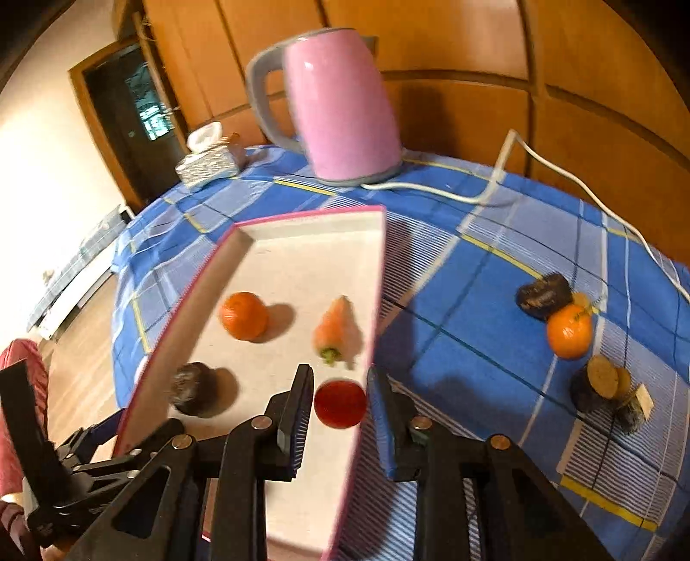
1. Say how much deeper the point at x=131, y=276 sits than the point at x=359, y=197. (in centimeters)
5.3
2. Next, the distance between the point at x=408, y=354 and the point at x=359, y=197. (in centimeters)
22.8
3. Give the depth of the point at x=532, y=410 relative to the camera. (in centimeters)
13.1
4. Estimate depth: the point at x=236, y=280. (in centimeters)
27.4
5. am i right that the point at x=310, y=260 is further from camera than the point at x=408, y=354
yes
